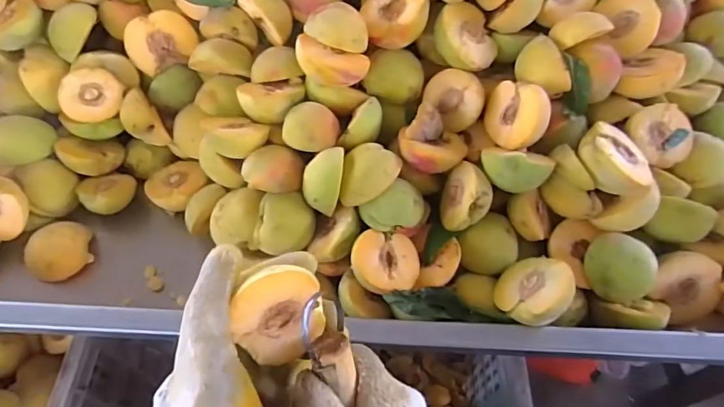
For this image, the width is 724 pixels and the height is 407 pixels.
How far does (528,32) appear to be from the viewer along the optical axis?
1.455 ft

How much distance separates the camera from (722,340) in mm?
365

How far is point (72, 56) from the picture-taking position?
487 millimetres

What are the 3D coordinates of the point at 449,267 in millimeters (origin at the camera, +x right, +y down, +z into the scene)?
(75, 55, 406)

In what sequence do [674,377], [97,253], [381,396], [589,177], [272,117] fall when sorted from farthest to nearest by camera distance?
[674,377]
[97,253]
[272,117]
[589,177]
[381,396]

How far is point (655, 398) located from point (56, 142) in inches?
34.36

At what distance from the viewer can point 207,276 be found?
263mm

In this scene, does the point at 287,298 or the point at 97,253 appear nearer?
the point at 287,298

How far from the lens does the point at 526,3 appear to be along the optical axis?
0.432 m

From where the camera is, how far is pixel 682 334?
0.376 m

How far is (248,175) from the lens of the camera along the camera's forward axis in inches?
16.20

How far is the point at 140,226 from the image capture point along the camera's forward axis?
0.532m

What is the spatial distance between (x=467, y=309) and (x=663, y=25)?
0.354 meters

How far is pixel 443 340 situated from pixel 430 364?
1.309 ft

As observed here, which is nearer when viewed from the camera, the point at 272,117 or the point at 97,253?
the point at 272,117

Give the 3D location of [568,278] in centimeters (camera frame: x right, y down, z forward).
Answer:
(16.2, 5.9, 37.1)

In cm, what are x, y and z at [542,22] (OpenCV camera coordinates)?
(17.6, -17.6, 46.0)

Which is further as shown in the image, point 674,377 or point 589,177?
point 674,377

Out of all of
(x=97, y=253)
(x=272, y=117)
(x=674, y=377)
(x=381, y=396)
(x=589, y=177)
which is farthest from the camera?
(x=674, y=377)

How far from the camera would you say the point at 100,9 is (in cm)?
48.9

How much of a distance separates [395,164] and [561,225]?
164mm

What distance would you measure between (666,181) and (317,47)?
34.3 cm

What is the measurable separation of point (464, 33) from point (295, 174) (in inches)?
7.82
